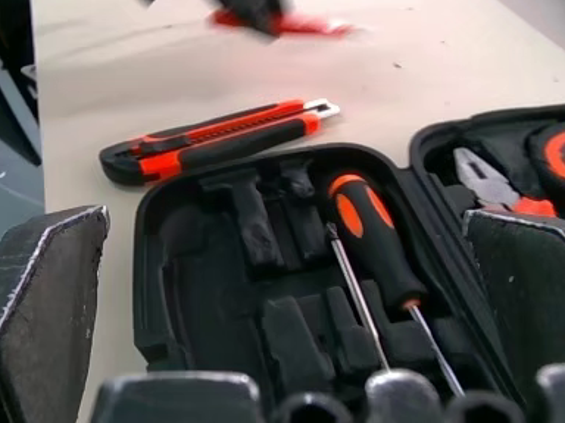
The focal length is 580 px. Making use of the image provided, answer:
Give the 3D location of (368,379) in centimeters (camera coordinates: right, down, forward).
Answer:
(3.4, 6.7, 23.8)

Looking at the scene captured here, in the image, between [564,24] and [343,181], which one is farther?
[564,24]

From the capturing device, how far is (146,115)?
1.308ft

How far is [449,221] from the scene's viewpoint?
0.940 ft

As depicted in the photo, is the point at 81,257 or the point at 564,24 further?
the point at 564,24

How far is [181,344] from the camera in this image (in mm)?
253

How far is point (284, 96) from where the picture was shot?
1.339 ft

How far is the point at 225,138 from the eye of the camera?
35.6cm

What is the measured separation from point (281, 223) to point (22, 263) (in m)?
0.239

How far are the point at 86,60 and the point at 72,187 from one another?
148 millimetres

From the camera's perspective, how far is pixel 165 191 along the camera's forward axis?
0.999 feet

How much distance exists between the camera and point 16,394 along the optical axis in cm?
6.0

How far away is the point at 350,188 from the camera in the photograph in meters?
0.304

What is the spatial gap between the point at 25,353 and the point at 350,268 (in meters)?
0.222

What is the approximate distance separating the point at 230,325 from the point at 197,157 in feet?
0.385

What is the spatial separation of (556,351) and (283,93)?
13.81 inches

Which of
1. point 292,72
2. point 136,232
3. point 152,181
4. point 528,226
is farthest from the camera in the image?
point 292,72

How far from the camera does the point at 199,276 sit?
28.9 centimetres

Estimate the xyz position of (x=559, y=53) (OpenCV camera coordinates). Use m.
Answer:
(0.204, -0.117, 0.443)

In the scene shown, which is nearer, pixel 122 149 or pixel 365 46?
pixel 122 149

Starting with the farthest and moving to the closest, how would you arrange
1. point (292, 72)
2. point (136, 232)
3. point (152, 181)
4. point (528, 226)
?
point (292, 72) > point (152, 181) > point (136, 232) > point (528, 226)

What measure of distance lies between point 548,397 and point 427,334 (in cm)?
21.1

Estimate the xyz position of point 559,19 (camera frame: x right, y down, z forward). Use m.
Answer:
(0.221, -0.154, 0.479)
